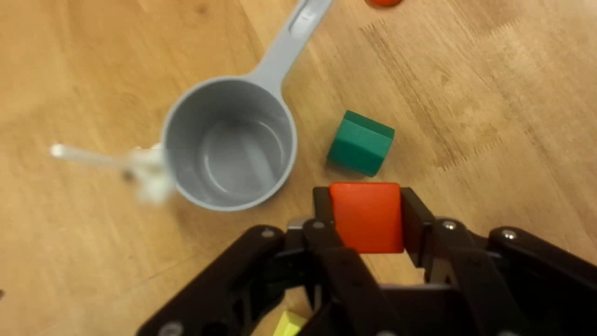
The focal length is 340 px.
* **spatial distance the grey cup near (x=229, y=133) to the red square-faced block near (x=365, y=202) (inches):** 5.9
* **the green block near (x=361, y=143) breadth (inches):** 1.5
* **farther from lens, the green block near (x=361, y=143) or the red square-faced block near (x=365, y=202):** green block
